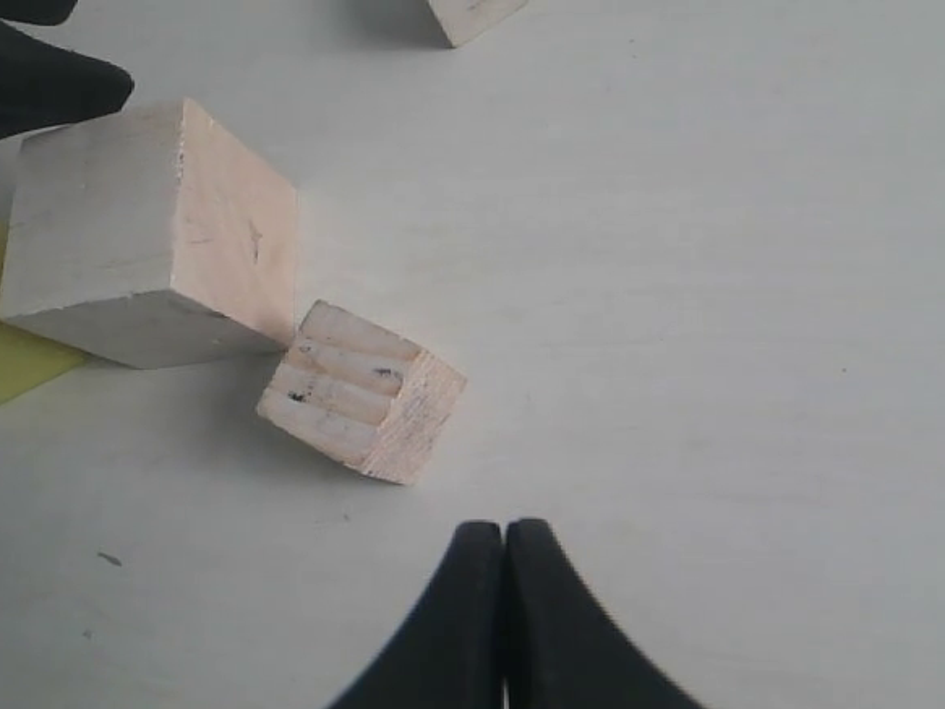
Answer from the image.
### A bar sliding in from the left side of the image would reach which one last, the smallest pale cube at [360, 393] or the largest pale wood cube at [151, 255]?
the smallest pale cube

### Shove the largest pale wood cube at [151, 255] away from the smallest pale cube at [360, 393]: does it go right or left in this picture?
left

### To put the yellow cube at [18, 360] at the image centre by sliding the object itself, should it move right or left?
right

